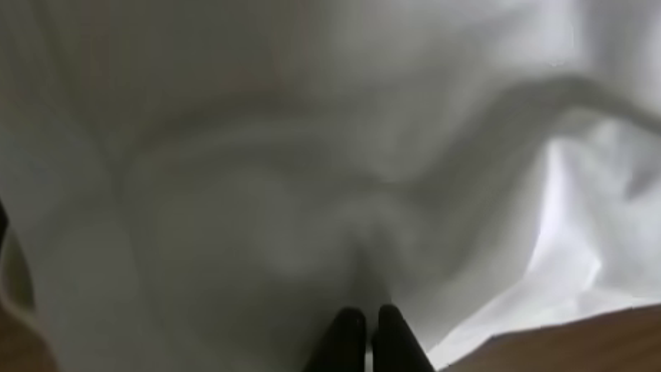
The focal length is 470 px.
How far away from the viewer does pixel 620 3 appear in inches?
5.01

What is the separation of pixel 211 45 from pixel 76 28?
2.8cm

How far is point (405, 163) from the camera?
0.401ft

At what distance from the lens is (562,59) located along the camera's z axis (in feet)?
0.42

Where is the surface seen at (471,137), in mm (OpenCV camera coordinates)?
(39, -13, 125)

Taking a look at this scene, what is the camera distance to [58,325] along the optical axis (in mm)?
115

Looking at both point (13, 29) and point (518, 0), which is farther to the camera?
point (518, 0)

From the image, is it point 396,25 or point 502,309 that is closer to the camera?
point 396,25

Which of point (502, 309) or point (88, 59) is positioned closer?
point (88, 59)

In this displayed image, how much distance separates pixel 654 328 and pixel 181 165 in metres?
0.16

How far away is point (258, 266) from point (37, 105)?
0.202 feet

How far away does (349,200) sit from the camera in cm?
12.1

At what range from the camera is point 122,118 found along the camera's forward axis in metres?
0.11

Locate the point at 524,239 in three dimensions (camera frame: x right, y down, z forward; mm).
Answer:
(56, 15, 133)

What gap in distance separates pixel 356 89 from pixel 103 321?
0.08 meters

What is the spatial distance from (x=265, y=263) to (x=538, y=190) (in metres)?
0.08

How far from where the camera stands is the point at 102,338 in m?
0.12

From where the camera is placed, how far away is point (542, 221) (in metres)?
0.13

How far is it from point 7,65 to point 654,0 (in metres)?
0.17

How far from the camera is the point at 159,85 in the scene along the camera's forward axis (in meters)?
0.11

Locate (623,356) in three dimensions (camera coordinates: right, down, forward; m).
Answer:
(0.099, 0.058, 0.153)
